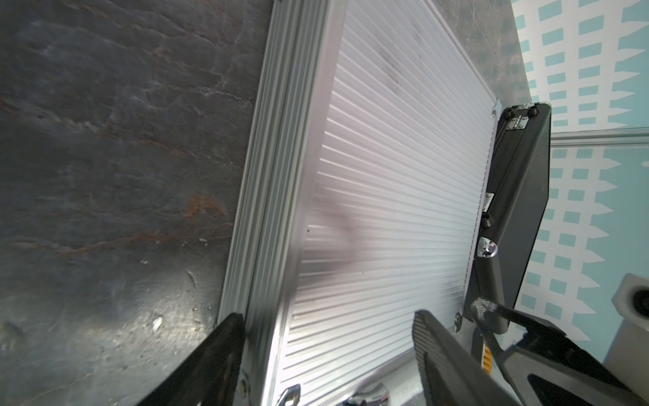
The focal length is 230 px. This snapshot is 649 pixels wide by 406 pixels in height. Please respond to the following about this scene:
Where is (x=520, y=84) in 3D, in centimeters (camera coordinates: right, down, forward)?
(40.2, -22.0, 47.4)

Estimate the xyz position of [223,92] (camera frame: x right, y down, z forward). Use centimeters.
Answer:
(-5.5, -5.2, 12.0)

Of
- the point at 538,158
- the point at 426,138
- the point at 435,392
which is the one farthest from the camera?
the point at 538,158

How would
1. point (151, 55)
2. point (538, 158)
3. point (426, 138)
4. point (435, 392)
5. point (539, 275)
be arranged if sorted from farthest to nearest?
1. point (539, 275)
2. point (538, 158)
3. point (426, 138)
4. point (151, 55)
5. point (435, 392)

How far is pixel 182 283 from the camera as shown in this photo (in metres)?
0.12

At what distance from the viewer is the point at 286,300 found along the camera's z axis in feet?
0.30

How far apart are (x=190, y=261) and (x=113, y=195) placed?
0.04 metres

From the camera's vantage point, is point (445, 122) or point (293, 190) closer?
point (293, 190)

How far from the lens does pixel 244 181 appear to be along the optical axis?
129 millimetres

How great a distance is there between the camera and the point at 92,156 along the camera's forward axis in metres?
0.09

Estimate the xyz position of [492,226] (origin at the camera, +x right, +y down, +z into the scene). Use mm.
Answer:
(185, 32, 255)

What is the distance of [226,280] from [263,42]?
129 mm

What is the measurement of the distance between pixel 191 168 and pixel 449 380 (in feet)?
0.43

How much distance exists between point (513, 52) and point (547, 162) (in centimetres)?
20.0

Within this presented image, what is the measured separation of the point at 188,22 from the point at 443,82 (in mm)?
154

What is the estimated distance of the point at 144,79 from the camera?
10.0 centimetres

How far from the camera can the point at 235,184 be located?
0.423 ft

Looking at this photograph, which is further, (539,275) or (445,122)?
(539,275)

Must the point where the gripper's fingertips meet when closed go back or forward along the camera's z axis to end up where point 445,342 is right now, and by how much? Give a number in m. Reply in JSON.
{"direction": "back", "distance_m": 0.022}

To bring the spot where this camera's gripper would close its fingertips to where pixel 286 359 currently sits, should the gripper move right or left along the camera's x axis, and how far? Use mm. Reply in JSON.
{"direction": "left", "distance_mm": 22}

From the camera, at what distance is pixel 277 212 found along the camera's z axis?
0.315 feet

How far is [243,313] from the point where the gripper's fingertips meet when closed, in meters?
0.04

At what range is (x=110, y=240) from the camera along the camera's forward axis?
0.10 meters

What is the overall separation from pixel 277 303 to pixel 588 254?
0.85m

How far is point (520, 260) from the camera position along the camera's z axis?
34.2 cm

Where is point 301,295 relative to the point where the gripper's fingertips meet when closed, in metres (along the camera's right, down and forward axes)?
(-0.014, -0.002, 0.023)
